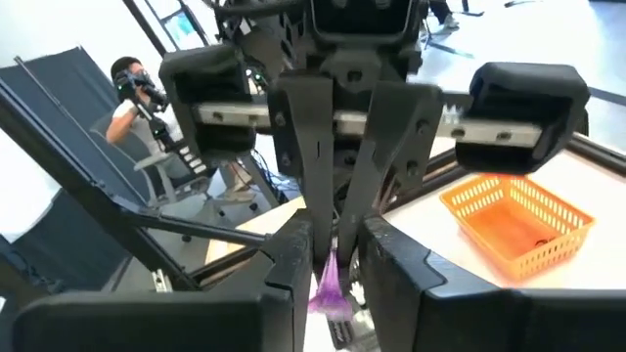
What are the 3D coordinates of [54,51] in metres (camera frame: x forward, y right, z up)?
(3.181, -2.598, 1.256)

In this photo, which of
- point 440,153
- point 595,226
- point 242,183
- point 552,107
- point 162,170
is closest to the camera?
point 552,107

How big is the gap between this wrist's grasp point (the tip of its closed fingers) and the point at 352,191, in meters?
0.014

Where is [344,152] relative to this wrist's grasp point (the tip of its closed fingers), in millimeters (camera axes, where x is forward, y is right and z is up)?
(56, 7, 31)

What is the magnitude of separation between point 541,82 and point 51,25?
4.231 meters

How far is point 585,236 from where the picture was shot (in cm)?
35.9

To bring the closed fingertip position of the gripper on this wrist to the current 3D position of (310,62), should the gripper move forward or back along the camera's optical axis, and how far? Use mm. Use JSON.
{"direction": "forward", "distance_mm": 42}

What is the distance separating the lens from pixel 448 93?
0.470 ft

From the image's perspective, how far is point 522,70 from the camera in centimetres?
12.8

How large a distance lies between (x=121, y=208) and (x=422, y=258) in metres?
0.560

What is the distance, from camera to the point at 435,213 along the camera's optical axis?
0.538 metres

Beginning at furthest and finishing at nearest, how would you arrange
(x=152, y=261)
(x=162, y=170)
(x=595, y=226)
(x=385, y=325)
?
(x=162, y=170), (x=152, y=261), (x=595, y=226), (x=385, y=325)

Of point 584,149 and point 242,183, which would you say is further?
point 242,183

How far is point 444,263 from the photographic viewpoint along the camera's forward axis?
0.230 ft

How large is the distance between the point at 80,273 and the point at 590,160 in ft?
10.001

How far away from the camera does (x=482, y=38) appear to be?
10.165ft

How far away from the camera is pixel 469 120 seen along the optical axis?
0.146m

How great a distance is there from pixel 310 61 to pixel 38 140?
486 millimetres

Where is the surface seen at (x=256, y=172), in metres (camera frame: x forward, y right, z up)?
(1.824, -0.313, 0.018)

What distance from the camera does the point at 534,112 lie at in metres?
0.144

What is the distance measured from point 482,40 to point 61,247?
13.280 feet

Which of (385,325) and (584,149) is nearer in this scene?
(385,325)

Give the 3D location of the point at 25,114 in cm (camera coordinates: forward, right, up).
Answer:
(43.4, -39.3, 8.4)

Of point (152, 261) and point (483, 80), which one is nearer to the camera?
point (483, 80)

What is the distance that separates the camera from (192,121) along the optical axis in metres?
0.167

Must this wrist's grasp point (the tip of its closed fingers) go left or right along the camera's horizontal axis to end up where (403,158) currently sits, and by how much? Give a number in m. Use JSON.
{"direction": "right", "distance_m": 0.032}

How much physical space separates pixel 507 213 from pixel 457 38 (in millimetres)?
3414
